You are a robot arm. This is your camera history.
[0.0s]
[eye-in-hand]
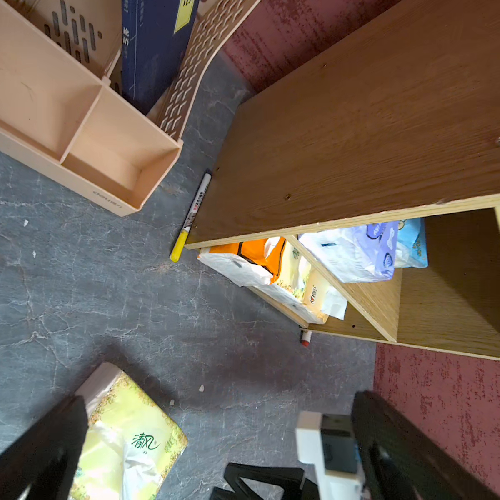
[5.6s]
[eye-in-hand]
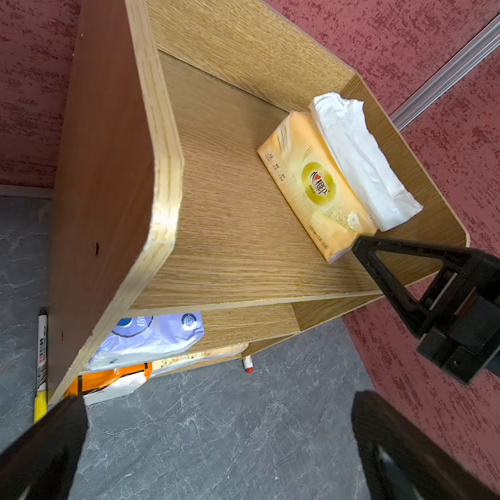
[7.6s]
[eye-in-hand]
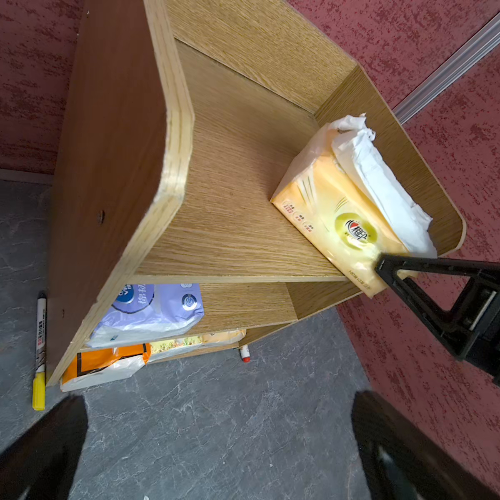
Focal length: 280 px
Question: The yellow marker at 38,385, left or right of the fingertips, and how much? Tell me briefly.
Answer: Approximately 22.6 centimeters left.

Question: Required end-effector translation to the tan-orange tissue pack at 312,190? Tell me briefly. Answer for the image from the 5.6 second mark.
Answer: Move the gripper 8.3 centimeters right, 1.7 centimeters up and 18.6 centimeters forward.

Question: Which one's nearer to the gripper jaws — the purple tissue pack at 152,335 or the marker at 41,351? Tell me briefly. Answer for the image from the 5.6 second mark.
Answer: Looks like the purple tissue pack.

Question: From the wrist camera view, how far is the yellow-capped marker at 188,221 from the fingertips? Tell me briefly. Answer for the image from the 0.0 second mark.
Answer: 31.1 centimeters, roughly.

